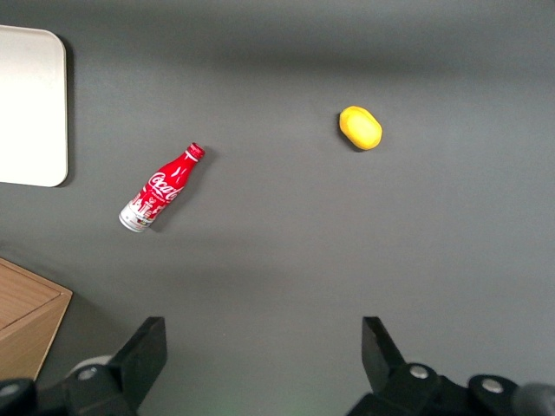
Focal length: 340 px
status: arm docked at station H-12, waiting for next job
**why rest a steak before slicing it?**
Resting lets the juices settle back into the meat so less runs out when you cut it.

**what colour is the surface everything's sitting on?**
The surface is grey.

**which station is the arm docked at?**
The arm is docked at station H-12.

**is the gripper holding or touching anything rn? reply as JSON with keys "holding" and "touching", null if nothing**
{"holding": null, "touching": null}

**Could you estimate how far the spot at (26,304) is from the camera?**
57.3 cm

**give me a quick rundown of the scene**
A plain surface seen from above, with a red and white Coca-Cola bottle lying left of centre and a small yellow lemon-like object at the upper right. A white rounded-corner panel or tray is cut off at the upper left, and part of a wooden box-like object shows at the lower left. Two black gripper fingers come in from the bottom edge.

